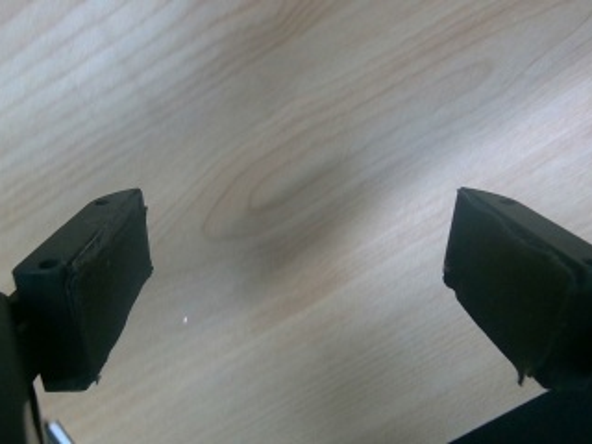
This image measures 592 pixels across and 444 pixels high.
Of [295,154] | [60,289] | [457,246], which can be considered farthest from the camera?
[295,154]

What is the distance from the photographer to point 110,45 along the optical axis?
0.487 feet

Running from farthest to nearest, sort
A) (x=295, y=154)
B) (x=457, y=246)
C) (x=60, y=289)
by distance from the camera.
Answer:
1. (x=295, y=154)
2. (x=457, y=246)
3. (x=60, y=289)

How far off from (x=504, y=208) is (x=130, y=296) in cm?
8.8

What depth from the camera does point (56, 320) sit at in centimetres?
6.7

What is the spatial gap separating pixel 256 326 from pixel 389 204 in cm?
7.3

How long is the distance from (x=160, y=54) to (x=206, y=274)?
0.088m

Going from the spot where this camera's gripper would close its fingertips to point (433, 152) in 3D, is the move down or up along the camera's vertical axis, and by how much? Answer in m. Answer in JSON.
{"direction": "up", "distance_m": 0.022}

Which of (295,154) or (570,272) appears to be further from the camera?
(295,154)

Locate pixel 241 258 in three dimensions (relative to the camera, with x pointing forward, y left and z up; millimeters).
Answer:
(161, 22, -15)

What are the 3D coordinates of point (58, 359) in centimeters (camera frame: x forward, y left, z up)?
(7.0, 4.3, -2.5)

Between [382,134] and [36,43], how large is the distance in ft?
0.452

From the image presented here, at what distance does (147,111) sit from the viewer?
15.2 cm

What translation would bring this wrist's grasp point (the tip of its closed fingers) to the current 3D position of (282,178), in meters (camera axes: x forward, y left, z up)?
(0.049, 0.003, 0.012)

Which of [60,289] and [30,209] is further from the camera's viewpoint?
[30,209]

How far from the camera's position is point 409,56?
5.99 inches

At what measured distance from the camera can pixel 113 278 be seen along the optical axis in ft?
0.270

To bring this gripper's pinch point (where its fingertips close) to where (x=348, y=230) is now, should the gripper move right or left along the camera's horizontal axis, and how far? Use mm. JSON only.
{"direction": "right", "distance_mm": 23}

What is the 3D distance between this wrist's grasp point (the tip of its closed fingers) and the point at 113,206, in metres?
0.044

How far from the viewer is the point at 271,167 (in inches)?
6.17

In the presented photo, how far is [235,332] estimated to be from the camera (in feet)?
0.544

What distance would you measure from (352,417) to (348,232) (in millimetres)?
80

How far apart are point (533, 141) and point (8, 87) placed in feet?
0.670

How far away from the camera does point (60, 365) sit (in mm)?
70

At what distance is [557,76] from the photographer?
0.154 m

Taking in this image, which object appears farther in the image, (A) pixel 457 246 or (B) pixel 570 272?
(A) pixel 457 246

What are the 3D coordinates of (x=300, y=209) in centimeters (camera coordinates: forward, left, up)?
(15.9, -0.2, 0.5)
